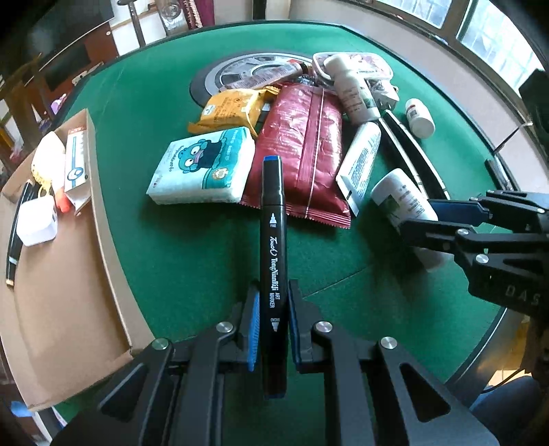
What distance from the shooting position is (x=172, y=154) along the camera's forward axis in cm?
14.8

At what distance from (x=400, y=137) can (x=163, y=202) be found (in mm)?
248

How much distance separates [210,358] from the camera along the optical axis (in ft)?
0.197

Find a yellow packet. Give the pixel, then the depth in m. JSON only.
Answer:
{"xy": [230, 109], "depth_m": 0.158}

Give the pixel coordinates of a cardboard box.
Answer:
[69, 281]

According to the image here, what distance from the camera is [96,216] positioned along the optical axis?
0.139 metres

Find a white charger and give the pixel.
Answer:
[35,221]

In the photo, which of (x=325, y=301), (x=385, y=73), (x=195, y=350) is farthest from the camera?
(x=385, y=73)

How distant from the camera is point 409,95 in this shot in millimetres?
256

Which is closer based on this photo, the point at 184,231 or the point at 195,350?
the point at 195,350

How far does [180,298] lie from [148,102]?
0.262 m

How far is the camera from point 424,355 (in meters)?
0.117

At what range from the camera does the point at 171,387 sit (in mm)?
54

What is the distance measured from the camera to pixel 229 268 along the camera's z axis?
0.458 feet

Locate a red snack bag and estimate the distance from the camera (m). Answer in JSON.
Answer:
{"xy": [301, 151], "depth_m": 0.152}

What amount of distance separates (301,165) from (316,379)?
151 millimetres

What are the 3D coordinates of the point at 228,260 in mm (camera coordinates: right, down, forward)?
(-32, 20, 141)

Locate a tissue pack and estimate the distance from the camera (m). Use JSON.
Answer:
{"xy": [206, 166], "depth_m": 0.134}

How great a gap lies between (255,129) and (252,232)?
0.317ft

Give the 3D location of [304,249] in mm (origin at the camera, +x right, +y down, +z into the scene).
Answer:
(21, 13, 147)

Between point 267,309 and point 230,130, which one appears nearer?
point 267,309

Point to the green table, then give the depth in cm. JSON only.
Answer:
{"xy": [143, 103], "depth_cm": 21.1}

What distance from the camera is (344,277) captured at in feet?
0.463
